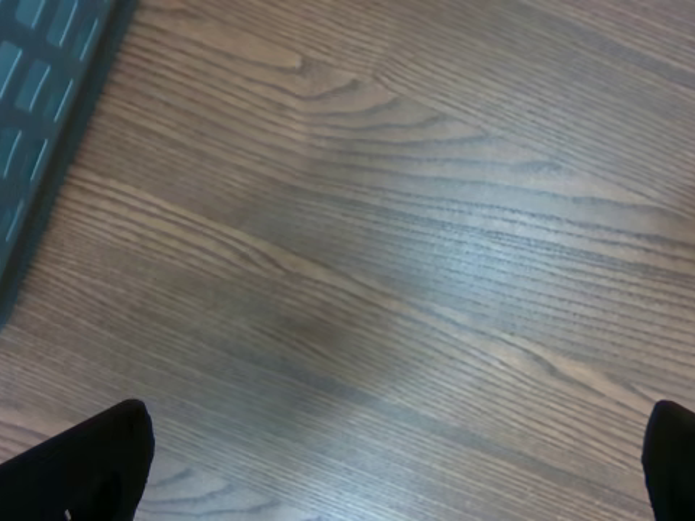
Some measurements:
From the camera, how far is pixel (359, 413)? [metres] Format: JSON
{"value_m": 0.317}
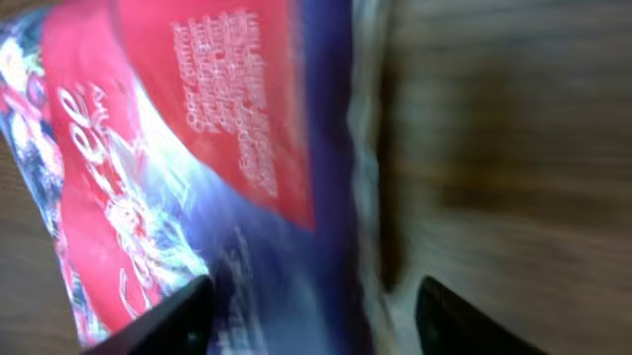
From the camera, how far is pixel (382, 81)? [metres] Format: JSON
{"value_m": 0.114}
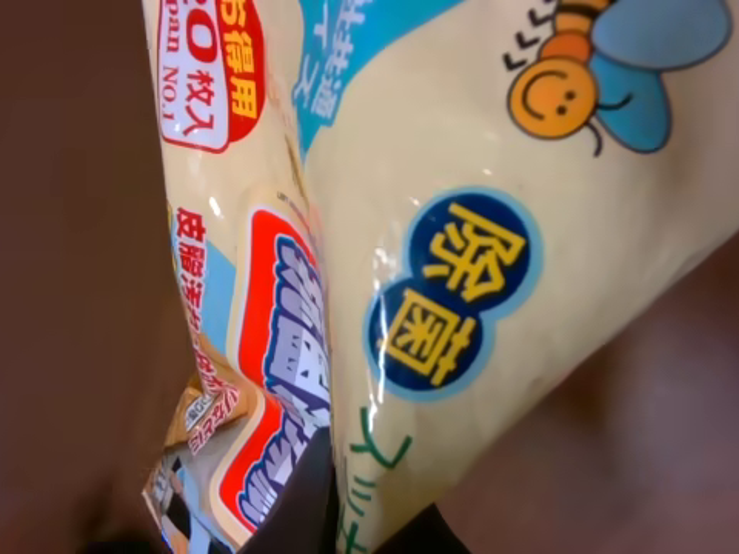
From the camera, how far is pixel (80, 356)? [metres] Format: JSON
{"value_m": 0.406}
